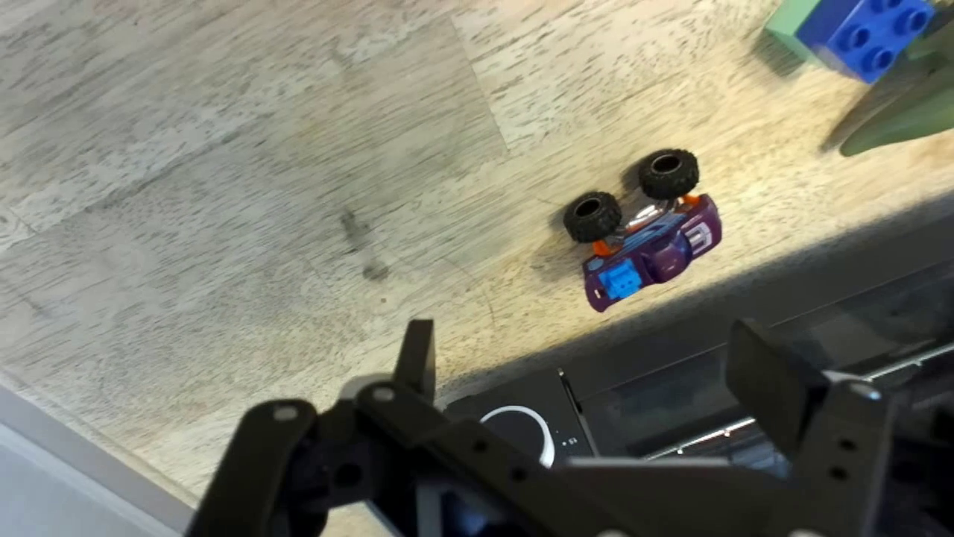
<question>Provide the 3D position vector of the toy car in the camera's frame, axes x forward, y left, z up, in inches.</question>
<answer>(9.8, -3.0, 0.4)</answer>
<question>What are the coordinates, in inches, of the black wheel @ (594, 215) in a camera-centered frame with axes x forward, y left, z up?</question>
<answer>(10.3, -2.1, 1.1)</answer>
